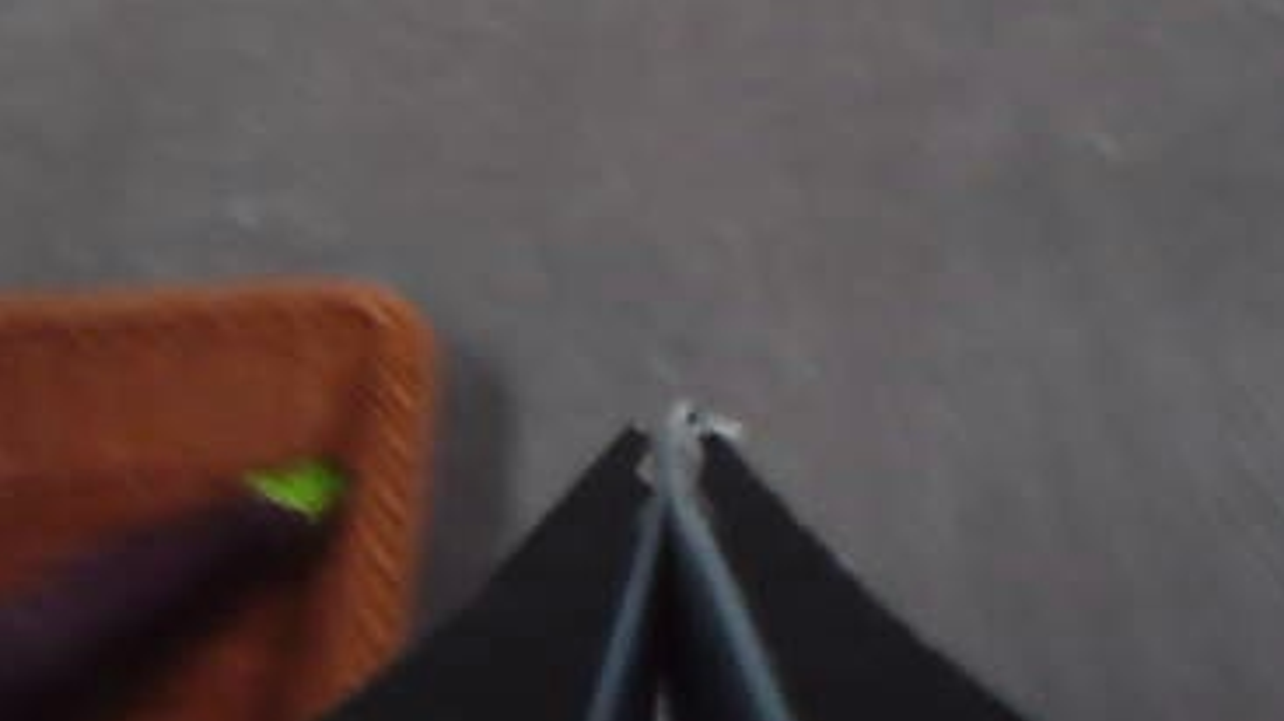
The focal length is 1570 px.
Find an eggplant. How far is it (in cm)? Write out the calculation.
Pixel: (8, 670)
Opposite edges: (43, 576), (102, 699)
Span in the image = sqrt((102 - 43)^2 + (699 - 576)^2) = 136 px
Physical span ≈ 3.4 cm
Depth = focal length * physical span / span in the image = 1570 * 3.4 / 136 = 39.2 cm
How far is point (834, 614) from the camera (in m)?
0.096
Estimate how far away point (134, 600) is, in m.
0.410
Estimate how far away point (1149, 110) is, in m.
0.694
